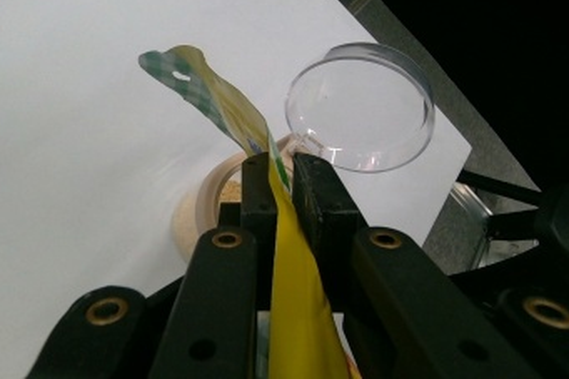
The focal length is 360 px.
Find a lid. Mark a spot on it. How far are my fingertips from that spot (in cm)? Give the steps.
Where the fingertips would meet: at (279, 185), depth ≈ 11.2 cm
Lid: at (359, 107), depth ≈ 20.2 cm
Forward = object depth - fingertip depth = 20.2 - 11.2 = 9.0 cm
Right of the fingertips ≈ 5.3 cm
Down from the fingertips ≈ -4.2 cm
Straight-line distance = sqrt(forward^2 + right^2 + down^2) = sqrt(9.0^2 + 5.3^2 + (-4.2)^2) = 11.3 cm
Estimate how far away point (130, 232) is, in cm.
27.7
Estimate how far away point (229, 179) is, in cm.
22.3
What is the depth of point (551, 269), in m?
0.36
